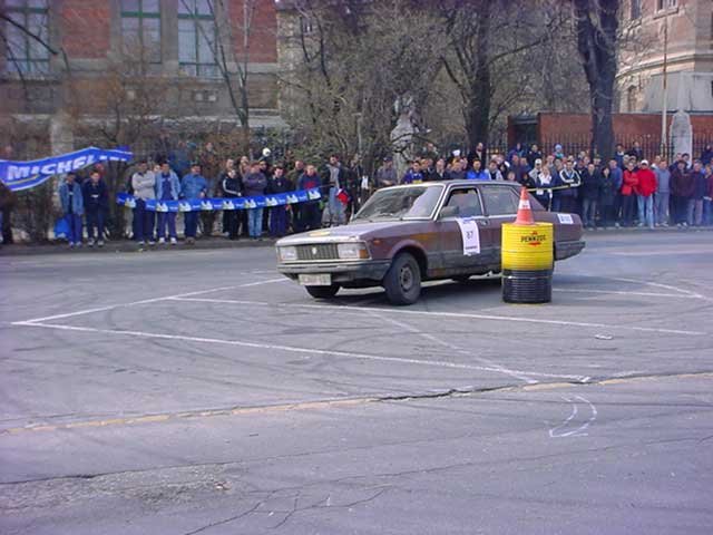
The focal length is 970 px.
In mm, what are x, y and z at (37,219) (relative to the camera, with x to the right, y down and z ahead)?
(-7232, -1098, 22000)

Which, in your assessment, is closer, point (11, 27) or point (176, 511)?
point (176, 511)

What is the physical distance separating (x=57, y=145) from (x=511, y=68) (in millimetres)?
15686

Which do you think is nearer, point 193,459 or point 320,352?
point 193,459

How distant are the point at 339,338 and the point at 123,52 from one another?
19950 mm

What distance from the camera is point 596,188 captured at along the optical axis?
26.1m

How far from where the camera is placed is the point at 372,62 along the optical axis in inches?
990

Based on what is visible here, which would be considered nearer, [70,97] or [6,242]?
[6,242]

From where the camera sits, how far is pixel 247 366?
9.12 m

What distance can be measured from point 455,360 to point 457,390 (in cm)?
120

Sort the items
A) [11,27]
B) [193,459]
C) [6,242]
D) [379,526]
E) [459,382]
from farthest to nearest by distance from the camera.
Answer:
[11,27] > [6,242] > [459,382] > [193,459] > [379,526]

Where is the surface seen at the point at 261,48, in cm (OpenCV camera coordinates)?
(-380, -873, 3872)

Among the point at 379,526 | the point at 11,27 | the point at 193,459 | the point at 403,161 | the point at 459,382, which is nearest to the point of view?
the point at 379,526

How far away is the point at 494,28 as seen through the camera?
28172 mm

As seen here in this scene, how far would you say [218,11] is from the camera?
3622 centimetres

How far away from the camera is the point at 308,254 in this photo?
12500 millimetres

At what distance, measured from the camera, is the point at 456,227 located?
43.4 feet

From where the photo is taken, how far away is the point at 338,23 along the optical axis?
2831 centimetres

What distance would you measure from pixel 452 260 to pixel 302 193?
1100 centimetres

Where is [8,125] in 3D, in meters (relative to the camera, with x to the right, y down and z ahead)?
(-8.35, -3.41, 23.30)

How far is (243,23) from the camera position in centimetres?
3681

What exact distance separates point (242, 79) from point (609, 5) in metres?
12.5

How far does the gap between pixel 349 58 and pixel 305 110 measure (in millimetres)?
1847
